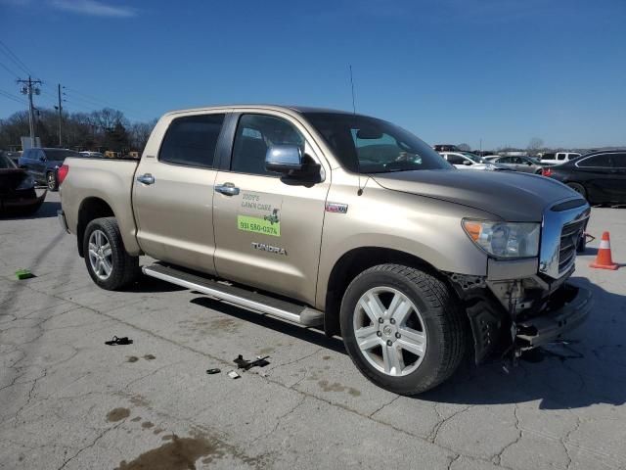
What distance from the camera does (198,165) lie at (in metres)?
4.74

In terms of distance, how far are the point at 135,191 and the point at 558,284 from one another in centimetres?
395

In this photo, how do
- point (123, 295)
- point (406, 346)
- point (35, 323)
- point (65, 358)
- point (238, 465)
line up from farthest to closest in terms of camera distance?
point (123, 295)
point (35, 323)
point (65, 358)
point (406, 346)
point (238, 465)

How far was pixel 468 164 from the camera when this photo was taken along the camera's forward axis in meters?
22.8

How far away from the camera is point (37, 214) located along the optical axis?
13.4 meters

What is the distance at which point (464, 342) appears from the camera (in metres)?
3.14

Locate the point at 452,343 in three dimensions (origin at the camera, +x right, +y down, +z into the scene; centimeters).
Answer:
(84, 65, 309)

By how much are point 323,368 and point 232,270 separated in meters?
1.14

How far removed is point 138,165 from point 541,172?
1532cm

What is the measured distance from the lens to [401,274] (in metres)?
3.22

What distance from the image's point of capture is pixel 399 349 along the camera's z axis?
3.32m

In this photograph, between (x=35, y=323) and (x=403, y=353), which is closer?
(x=403, y=353)

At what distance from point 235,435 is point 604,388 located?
8.21 ft

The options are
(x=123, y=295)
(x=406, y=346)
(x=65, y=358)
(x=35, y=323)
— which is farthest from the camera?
(x=123, y=295)

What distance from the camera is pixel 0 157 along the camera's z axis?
12703 millimetres

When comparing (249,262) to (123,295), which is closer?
(249,262)

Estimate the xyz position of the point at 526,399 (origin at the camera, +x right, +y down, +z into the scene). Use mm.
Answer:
(1401, 1081, 3381)

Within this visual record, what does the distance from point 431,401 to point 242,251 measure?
187 cm

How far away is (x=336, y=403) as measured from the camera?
10.9ft

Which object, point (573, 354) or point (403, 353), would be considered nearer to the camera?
point (403, 353)

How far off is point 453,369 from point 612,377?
4.52ft

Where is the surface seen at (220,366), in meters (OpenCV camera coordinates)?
(-0.69, 0.99, 3.86)

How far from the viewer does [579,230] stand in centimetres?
375
